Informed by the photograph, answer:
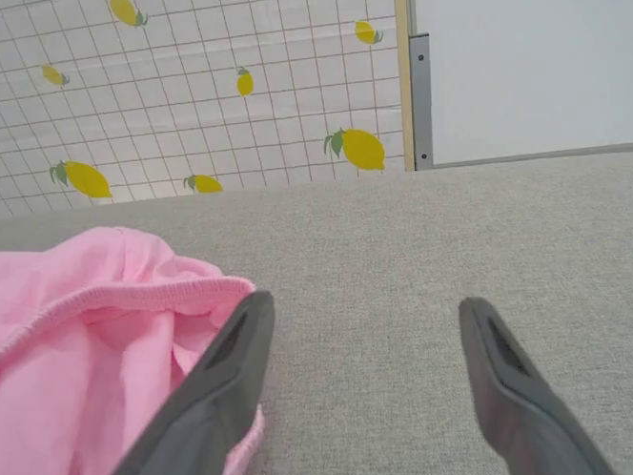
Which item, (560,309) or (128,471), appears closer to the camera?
(128,471)

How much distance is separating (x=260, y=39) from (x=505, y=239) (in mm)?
698

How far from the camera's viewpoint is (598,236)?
0.295 meters

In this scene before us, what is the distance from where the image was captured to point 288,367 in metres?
0.238

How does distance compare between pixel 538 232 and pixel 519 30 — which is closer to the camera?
pixel 538 232

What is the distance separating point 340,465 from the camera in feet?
0.623

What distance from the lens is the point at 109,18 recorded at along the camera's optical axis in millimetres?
874

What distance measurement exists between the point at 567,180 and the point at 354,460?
0.295 metres

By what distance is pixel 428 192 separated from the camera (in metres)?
0.390

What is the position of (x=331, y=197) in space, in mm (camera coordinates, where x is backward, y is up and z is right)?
(-402, 33, 13)

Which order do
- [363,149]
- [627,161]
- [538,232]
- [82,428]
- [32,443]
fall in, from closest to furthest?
1. [32,443]
2. [82,428]
3. [538,232]
4. [627,161]
5. [363,149]

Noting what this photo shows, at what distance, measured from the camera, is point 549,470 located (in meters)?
0.064

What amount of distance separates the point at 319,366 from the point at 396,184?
0.224m

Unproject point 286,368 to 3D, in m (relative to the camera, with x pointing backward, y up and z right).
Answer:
(-0.238, -0.067, -0.015)

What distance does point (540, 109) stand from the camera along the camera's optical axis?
103.3 centimetres

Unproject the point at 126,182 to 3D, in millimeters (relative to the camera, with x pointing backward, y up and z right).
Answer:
(-1044, 116, -405)

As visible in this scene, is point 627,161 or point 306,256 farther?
point 627,161

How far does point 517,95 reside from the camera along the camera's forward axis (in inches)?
40.24

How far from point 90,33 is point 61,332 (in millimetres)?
838

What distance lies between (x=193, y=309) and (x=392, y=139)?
751 mm

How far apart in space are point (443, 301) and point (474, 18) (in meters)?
0.875

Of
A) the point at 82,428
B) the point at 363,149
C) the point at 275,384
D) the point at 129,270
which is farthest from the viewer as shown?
the point at 363,149

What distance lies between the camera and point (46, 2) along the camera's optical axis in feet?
2.853
